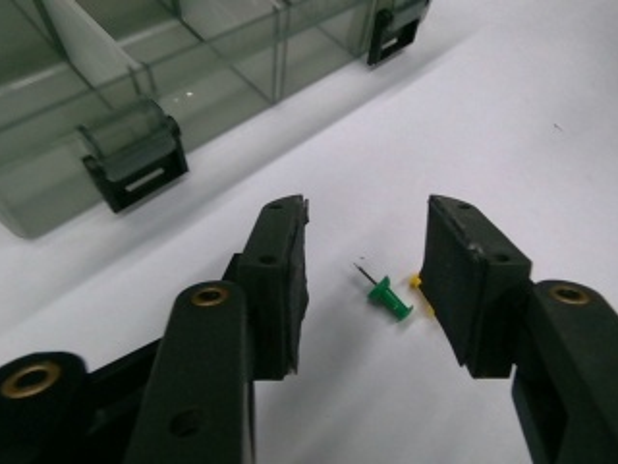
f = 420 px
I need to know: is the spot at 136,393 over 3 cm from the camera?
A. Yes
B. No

A.

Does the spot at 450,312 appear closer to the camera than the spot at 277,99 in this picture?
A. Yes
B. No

A.

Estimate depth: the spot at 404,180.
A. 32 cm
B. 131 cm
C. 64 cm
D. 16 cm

D.

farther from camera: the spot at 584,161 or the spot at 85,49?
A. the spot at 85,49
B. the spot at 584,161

B.

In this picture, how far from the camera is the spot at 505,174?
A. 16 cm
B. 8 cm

A.

